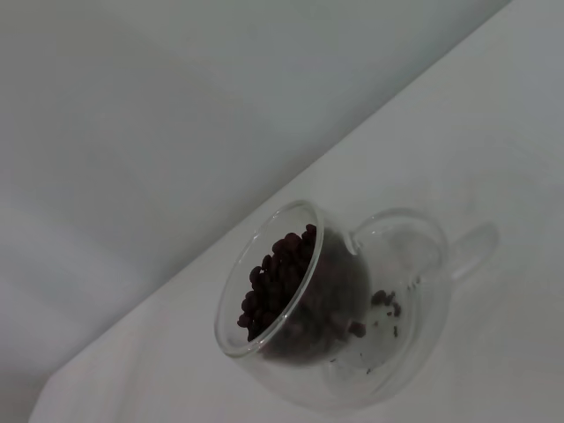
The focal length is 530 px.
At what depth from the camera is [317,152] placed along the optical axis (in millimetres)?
529

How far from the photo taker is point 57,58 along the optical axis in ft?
1.50

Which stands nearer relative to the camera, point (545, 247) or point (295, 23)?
point (545, 247)

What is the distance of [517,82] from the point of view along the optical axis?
0.36m

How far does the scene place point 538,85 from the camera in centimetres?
33.9

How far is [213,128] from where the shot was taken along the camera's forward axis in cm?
50.8

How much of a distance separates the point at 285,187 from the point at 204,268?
0.431ft

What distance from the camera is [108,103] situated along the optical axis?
48.8cm

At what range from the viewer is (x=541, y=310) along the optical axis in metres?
0.26

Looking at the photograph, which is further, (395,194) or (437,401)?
(395,194)

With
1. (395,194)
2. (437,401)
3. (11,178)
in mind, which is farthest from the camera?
(11,178)

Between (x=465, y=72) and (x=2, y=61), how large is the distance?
38.2 cm

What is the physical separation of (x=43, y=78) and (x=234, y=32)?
0.574 ft

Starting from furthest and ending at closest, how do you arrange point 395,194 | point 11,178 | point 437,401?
point 11,178, point 395,194, point 437,401

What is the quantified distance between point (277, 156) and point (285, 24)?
0.448 ft

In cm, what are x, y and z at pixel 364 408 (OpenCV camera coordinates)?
(4.3, 11.0, 30.3)

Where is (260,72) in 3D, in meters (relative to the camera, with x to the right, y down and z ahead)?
(-0.024, -0.122, 0.467)

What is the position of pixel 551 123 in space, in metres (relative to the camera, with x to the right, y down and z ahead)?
(0.153, -0.052, 0.314)

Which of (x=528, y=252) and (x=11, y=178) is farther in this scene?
(x=11, y=178)

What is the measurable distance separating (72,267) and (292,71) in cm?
37.3

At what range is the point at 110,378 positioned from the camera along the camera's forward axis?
0.64 m

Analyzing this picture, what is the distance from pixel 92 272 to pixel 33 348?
0.21m

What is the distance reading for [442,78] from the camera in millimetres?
431
